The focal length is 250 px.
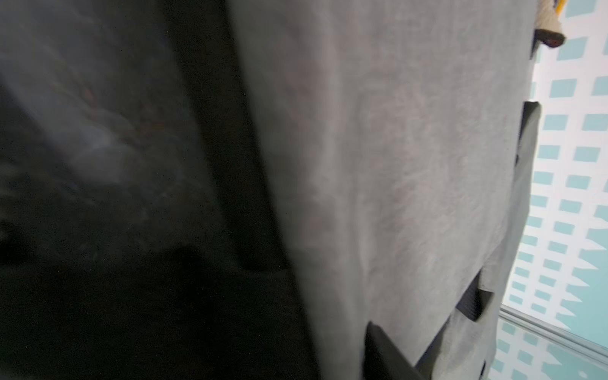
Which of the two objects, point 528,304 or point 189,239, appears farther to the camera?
point 528,304

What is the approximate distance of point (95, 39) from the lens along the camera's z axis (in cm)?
5.6

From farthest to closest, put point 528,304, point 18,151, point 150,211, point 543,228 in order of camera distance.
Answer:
point 528,304, point 543,228, point 150,211, point 18,151

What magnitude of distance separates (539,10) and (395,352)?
352mm

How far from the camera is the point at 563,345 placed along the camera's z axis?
2.478 ft

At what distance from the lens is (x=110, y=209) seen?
0.064m

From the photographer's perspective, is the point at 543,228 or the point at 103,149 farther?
the point at 543,228

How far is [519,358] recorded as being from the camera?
2.499 ft

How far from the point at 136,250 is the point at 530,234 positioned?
0.856 meters

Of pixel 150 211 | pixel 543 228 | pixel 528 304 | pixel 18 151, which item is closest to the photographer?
pixel 18 151

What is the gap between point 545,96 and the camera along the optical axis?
1.658 ft

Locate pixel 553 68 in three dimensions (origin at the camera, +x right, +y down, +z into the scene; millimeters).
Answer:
(432, -197, 477)

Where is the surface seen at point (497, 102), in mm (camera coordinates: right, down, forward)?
(117, -50, 165)

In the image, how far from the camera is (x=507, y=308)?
32.98 inches

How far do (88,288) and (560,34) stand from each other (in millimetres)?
422

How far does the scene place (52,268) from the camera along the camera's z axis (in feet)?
0.187

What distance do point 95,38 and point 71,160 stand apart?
0.089 ft

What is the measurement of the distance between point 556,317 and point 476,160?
91.9 centimetres

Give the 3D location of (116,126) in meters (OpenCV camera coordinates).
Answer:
(-0.048, -0.015, 0.062)

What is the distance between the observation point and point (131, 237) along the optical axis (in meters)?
0.068

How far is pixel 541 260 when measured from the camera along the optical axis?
68.7 cm

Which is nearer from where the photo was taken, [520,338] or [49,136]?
[49,136]

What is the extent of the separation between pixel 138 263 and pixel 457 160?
0.460 feet
